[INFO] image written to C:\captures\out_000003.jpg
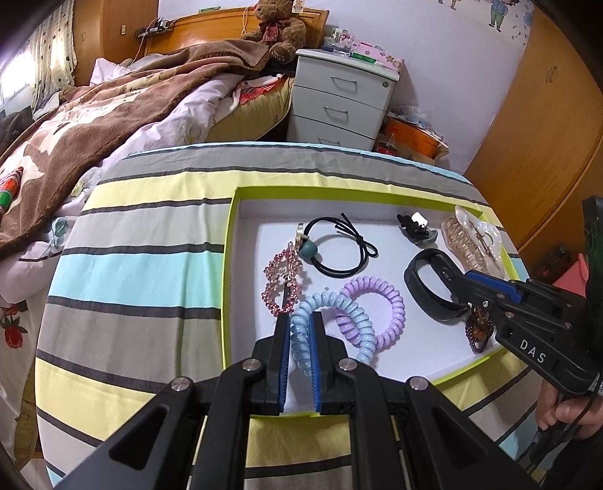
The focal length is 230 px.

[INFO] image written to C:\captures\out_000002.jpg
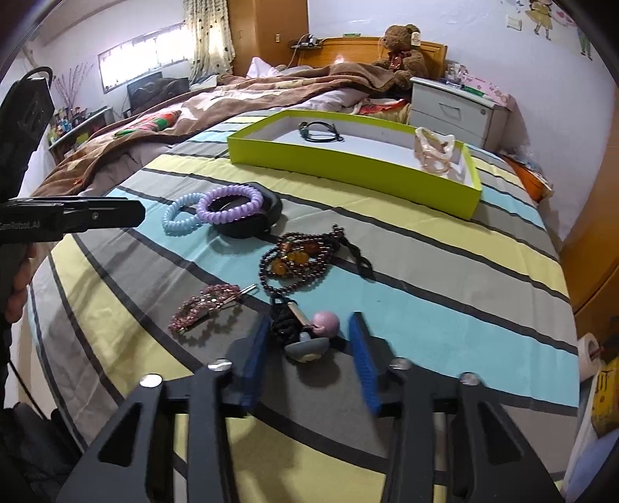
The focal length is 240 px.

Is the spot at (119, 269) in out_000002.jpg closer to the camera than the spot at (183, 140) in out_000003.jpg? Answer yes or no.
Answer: Yes
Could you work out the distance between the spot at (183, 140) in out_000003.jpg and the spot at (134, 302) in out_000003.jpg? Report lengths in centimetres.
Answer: 42.1
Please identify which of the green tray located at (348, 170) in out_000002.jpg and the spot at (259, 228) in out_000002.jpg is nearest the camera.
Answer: spot at (259, 228) in out_000002.jpg
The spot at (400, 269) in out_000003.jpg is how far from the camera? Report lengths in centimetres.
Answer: 17.9
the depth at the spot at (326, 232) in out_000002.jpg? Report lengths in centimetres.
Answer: 17.6
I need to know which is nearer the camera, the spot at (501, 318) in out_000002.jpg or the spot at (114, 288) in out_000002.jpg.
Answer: spot at (501, 318) in out_000002.jpg
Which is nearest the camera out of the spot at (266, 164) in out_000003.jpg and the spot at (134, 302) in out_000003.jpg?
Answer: spot at (134, 302) in out_000003.jpg
